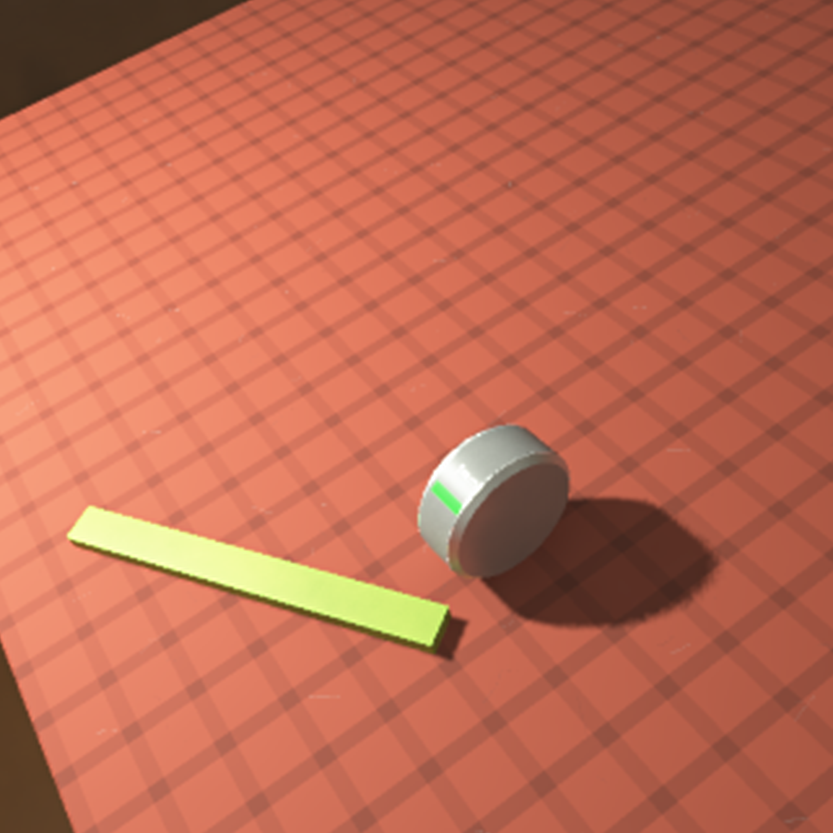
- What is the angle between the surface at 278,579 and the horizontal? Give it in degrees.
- 0°.
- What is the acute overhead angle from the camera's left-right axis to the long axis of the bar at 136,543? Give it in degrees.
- 24°.
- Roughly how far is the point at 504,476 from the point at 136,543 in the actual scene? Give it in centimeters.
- 25.3 cm.
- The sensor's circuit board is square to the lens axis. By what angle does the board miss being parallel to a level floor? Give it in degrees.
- 43°.
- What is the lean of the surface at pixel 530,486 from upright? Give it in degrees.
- 0°.
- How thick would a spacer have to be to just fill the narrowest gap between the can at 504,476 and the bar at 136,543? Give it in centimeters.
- 1.8 cm.
